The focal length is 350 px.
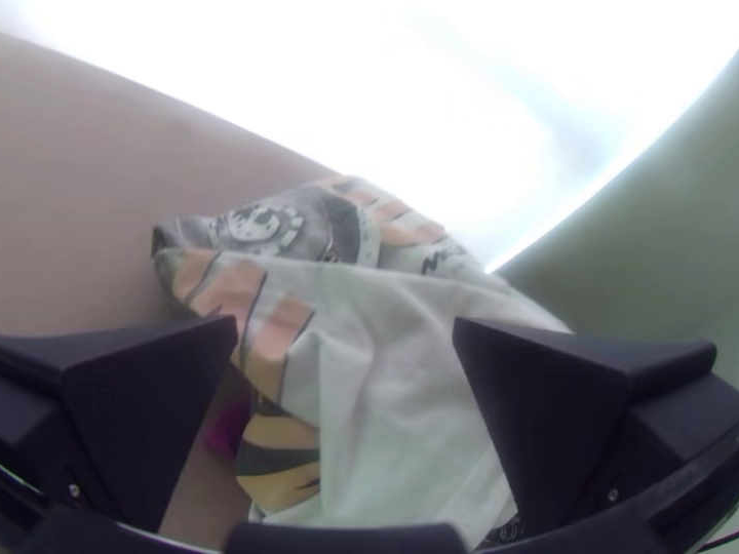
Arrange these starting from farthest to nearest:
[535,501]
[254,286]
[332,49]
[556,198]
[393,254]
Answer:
[556,198] → [332,49] → [393,254] → [254,286] → [535,501]

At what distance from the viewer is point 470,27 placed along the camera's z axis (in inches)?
15.40

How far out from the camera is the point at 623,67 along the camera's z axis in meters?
0.366

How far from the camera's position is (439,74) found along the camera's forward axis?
1.499 ft

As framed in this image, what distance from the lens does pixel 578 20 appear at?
338mm

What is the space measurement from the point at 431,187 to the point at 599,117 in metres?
0.336

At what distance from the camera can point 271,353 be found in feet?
0.452

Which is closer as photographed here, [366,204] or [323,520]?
[323,520]

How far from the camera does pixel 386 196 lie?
25.4 cm

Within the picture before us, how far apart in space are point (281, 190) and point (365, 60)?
28.8 cm

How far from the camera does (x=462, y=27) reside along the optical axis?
0.394 m

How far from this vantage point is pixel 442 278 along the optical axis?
18.7cm

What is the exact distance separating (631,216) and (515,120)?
318 mm

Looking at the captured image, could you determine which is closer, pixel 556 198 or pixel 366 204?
pixel 366 204

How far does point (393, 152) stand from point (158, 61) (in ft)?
1.494

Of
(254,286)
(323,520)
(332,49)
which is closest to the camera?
(323,520)

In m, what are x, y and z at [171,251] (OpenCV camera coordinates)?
(-0.105, -0.011, 0.166)

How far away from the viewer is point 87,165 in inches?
8.43

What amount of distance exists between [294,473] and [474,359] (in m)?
0.092

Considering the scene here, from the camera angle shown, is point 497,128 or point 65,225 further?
point 497,128

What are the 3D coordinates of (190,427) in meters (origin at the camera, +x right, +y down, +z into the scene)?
(-0.045, 0.040, 0.077)

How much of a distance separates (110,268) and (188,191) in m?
0.096

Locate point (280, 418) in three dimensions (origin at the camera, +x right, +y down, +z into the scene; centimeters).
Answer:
(-3.7, 6.1, 13.9)
